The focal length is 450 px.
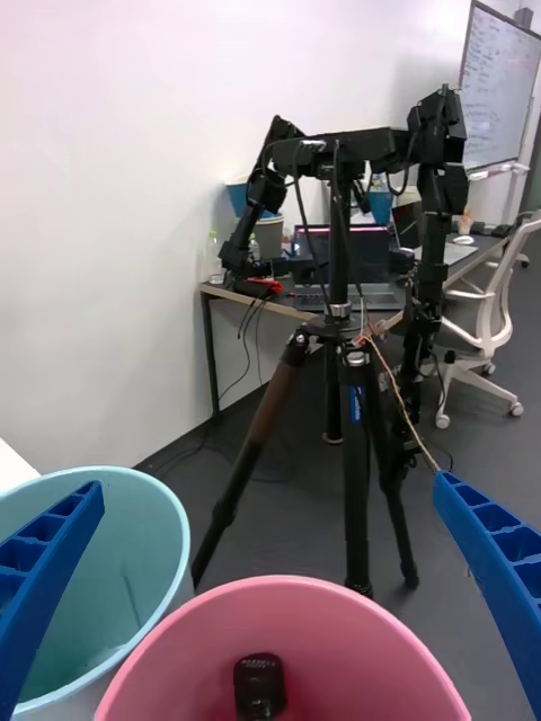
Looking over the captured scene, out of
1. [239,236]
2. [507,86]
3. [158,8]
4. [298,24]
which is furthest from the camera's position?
[507,86]

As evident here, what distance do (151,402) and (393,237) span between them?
1.288 meters

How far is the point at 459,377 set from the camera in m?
2.235

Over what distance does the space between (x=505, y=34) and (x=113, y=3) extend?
279.1 centimetres

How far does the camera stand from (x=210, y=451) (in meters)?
1.976

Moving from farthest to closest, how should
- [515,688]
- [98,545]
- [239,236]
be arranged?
[515,688], [239,236], [98,545]

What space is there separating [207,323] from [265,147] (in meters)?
1.198

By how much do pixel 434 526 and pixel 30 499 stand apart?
1538mm

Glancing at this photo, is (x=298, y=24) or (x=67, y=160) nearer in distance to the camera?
(x=67, y=160)

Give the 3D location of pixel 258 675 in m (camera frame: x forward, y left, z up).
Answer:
(0.252, 0.005, -0.180)

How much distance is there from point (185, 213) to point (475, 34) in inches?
85.72

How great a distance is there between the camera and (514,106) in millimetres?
3393

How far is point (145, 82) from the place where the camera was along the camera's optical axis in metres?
1.408

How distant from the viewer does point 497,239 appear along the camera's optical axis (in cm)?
229.2

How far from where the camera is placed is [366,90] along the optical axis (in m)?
2.335

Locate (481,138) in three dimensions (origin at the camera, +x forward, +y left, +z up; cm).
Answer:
(304.3, -149.7, 157.8)

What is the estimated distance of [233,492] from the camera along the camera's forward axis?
0.892 metres

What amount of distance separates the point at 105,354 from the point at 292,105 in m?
1.356

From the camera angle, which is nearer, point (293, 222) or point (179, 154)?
point (179, 154)

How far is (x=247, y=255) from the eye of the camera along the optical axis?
2.726 feet

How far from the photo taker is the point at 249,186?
2.594 ft

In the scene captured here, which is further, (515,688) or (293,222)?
(293,222)

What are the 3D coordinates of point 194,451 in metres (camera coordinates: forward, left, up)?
(1.980, 0.325, -0.390)
